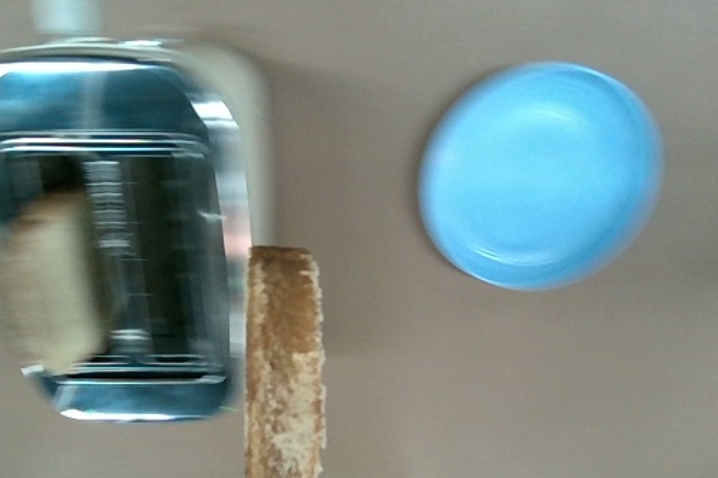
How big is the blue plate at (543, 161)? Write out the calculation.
Real span: about 20.2 cm
Edges: (540, 64), (540, 289)
Span in pixels = 289 - 64 = 225 px
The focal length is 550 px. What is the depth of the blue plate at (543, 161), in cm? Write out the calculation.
Distance from the camera = focal length * real span / span in pixels = 550 * 20.2 / 225 = 49.4 cm
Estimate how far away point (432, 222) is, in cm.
49.9
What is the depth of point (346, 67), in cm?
45.6
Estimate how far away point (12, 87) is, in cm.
28.8
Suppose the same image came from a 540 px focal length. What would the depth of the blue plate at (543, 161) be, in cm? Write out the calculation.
Distance from the camera = focal length * real span / span in pixels = 540 * 20.2 / 225 = 48.5 cm
